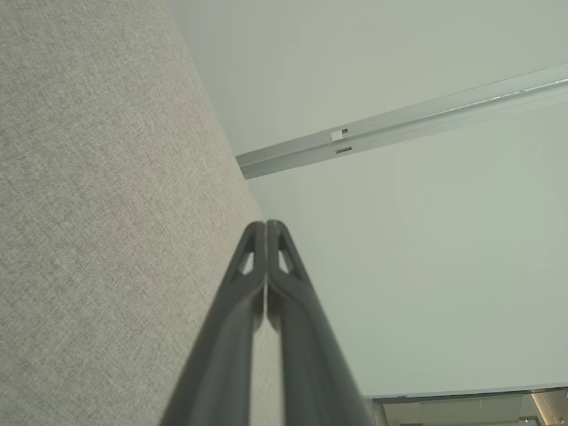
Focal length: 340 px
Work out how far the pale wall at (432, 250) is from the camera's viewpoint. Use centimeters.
84.1 centimeters.
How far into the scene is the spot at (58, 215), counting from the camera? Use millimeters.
153 millimeters.
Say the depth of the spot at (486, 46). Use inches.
23.1 inches.
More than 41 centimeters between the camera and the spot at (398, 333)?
Yes.
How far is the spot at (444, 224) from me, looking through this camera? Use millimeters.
796 millimeters.
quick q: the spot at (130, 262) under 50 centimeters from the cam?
Yes.
